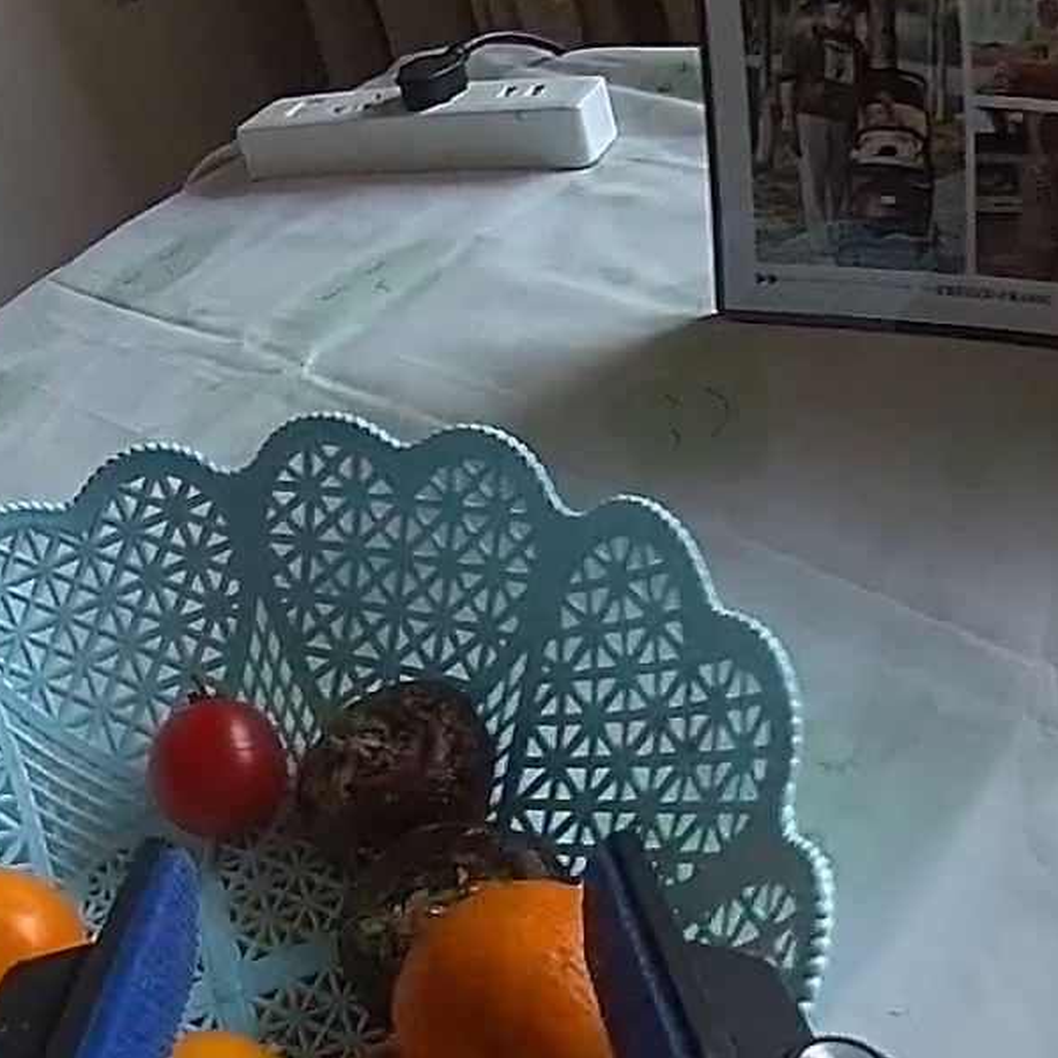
Please tell me the depth of the red cherry tomato at pixel [218, 772] as seen from the camera. Answer in cm. Just the number.
=> 21.8
what's the real distance the brown kiwi-like fruit at pixel [404, 756] to the clipped photo board at pixel [1034, 108]
Answer in cm. Just the number.
=> 25.5
is the red cherry tomato at pixel [218, 772] thinner than 4.8 cm across
Reply YES or NO.
=> YES
